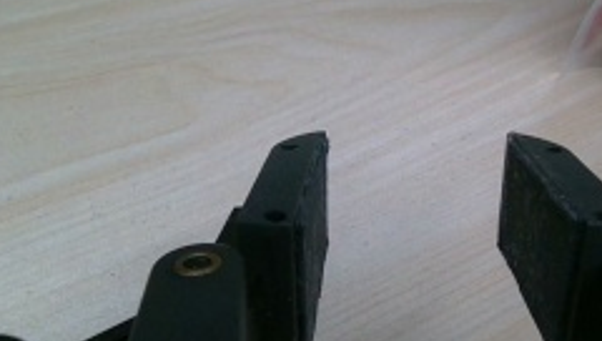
1. Any idea how far pixel 535,234 is from pixel 51,126?
a) 23.8 cm b) 13.9 cm
b
2. Which is nearest the camera out of pixel 171,104 and pixel 535,234?
a) pixel 171,104 b) pixel 535,234
b
3. please estimate depth for pixel 530,76
a) 28.7 cm b) 43.9 cm c) 18.8 cm d) 67.3 cm
c
4. Camera-to-pixel 550,194 range?
a) 8.2 cm b) 4.4 cm
a
5. In three-dimensional space, how far apart are pixel 13,174 and pixel 171,104?
a) 12.1 cm b) 7.5 cm c) 4.6 cm d) 19.5 cm
c
